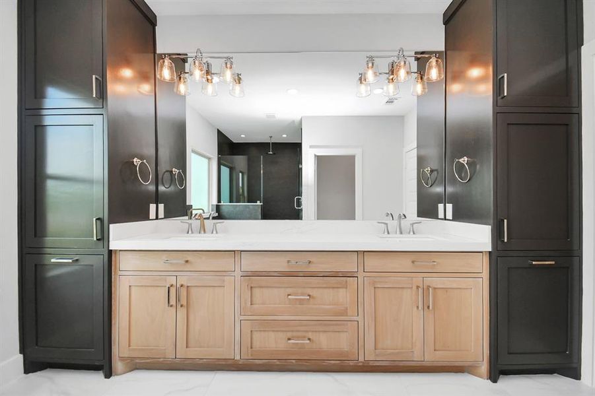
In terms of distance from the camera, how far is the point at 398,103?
2455 millimetres

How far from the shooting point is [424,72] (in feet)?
7.80

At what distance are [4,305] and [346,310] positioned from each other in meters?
1.97

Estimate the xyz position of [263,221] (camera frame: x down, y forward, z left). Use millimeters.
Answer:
(182, 2545, 262)

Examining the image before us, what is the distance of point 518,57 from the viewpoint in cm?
187

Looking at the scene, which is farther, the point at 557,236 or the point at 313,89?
the point at 313,89

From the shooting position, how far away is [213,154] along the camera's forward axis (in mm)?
2584

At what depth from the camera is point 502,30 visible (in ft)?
6.11

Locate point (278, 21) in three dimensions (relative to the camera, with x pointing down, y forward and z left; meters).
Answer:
(-1.32, 2.45, 0.14)

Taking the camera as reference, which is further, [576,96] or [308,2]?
[308,2]

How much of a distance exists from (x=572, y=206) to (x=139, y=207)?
2.66 metres

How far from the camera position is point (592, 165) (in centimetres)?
183

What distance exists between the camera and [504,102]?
73.2 inches

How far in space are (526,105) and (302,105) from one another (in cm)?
144

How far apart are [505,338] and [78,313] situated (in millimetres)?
2473

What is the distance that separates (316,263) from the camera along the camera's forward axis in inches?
76.1

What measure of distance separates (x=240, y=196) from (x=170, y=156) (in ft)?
2.03

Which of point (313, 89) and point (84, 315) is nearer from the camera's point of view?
point (84, 315)

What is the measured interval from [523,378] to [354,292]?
111cm

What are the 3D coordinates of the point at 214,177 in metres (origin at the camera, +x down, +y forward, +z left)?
(-0.16, 2.57, 0.65)

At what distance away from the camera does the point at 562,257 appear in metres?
1.87
